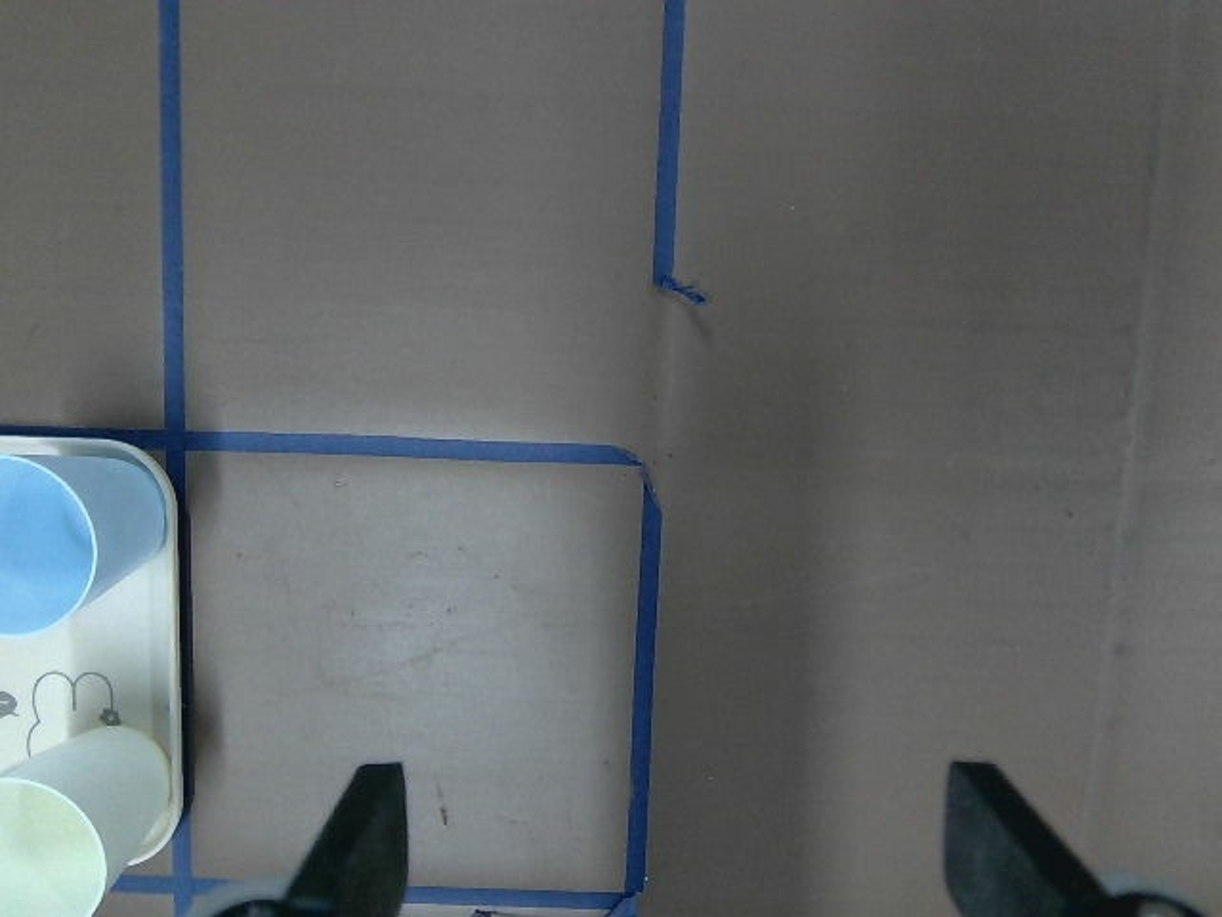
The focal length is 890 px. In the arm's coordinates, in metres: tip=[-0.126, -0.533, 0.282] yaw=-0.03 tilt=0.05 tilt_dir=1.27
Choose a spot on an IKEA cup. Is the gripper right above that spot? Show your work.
IKEA cup: pixel (65, 526)
Where the gripper would land: (637, 538)
Offset right in the image ≈ -0.287 m
Offset up in the image ≈ 0.014 m
Image right, in the arm's axes = (cos(yaw), sin(yaw)) = (cos(-0.03), sin(-0.03)) = (1.000, -0.030)
Image up, in the arm's axes = (-sin(yaw), cos(yaw)) = (0.030, 1.000)
Move = offset right * image right + offset up * image up = -0.287 * (1.000, -0.030) + 0.014 * (0.030, 1.000) = (-0.287, 0.023) m
New position = tip + move = (-0.126, -0.533) + (-0.287, 0.023) = (-0.413, -0.510) m
Distance to move = sqrt((-0.287)^2 + 0.023^2) = 0.288 m
Lined up (within 0.02 m)? 0.288 >= 0.02, so no
